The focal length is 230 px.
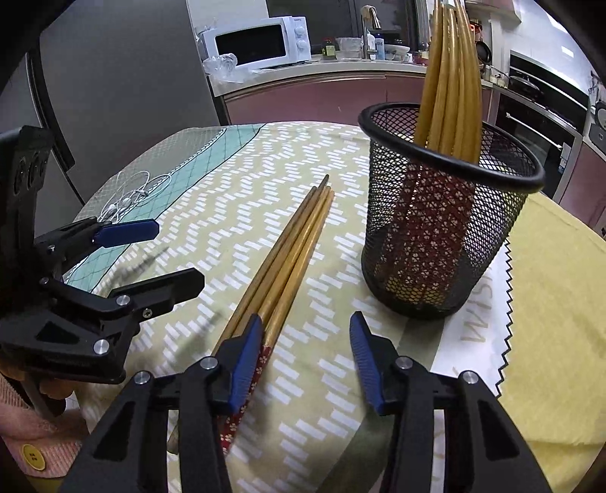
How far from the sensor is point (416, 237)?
9.2 centimetres

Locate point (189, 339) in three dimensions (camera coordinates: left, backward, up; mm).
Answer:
(76, -134, -50)

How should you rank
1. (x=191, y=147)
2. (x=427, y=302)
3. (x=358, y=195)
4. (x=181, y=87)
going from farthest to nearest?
(x=181, y=87)
(x=191, y=147)
(x=358, y=195)
(x=427, y=302)

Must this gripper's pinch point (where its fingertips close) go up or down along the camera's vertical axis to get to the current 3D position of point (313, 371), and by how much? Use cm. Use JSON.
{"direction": "down", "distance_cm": 2.1}

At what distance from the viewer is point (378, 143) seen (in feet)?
0.239

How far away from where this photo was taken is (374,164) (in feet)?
0.306

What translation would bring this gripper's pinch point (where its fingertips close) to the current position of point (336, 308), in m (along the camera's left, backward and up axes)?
(-0.018, -0.007, 0.009)

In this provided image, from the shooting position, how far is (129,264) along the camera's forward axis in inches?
7.44

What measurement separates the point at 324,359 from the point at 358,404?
32mm

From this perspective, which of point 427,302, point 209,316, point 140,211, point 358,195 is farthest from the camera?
point 140,211

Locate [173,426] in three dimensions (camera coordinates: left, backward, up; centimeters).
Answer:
(7.7, -9.5, -9.5)

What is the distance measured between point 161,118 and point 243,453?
73.0 centimetres

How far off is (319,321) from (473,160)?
12.5cm

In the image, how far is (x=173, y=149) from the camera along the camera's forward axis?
1.211 ft

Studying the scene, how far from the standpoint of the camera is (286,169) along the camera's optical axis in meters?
0.247

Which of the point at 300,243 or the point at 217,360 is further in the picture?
the point at 300,243

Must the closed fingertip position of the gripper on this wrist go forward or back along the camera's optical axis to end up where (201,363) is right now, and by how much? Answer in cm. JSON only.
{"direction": "back", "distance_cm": 5.3}

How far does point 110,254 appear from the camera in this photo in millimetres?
207

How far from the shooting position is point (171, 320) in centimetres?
14.4

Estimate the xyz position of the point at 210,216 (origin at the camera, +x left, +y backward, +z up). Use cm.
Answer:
(9.3, -21.3, 4.6)

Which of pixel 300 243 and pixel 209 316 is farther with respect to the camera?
pixel 300 243

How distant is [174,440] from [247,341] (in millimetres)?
83

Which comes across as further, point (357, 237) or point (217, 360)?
point (357, 237)

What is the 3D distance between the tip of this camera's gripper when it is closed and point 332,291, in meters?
0.029

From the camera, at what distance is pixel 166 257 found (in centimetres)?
18.6

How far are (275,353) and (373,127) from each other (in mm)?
120

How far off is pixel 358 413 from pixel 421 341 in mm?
52
